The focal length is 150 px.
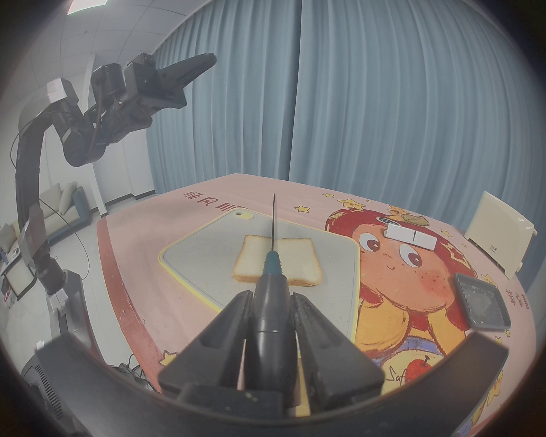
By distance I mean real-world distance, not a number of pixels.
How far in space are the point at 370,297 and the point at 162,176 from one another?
2.970 metres

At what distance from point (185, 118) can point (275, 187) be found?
1742 mm

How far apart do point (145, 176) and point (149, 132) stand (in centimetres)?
90.0

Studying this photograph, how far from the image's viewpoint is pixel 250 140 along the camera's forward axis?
1.134m

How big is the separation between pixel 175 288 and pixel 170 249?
0.075m

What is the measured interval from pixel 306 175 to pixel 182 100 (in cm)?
91.6

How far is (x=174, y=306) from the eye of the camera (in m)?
0.121

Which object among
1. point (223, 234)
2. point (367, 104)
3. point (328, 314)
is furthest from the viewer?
point (367, 104)

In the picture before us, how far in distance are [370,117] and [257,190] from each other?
0.829 meters

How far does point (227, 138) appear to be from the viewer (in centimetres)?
121.7

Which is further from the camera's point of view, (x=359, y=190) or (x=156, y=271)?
(x=359, y=190)

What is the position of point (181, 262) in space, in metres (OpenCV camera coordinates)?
(-0.123, 0.058, 0.173)

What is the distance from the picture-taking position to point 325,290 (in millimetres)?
149

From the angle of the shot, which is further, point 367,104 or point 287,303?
point 367,104

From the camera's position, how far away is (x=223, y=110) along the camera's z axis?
3.781ft

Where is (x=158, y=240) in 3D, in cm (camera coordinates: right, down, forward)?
(-19.3, 3.7, 20.9)

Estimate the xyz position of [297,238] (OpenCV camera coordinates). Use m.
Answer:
(0.038, 0.032, 0.237)

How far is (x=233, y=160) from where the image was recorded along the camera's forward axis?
131.3 cm

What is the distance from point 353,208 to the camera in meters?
0.368

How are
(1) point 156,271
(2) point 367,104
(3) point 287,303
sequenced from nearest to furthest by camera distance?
1. (3) point 287,303
2. (1) point 156,271
3. (2) point 367,104

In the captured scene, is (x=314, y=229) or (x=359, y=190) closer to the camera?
(x=314, y=229)

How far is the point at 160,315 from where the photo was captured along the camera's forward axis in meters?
0.108

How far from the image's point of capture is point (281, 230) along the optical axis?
0.257 metres
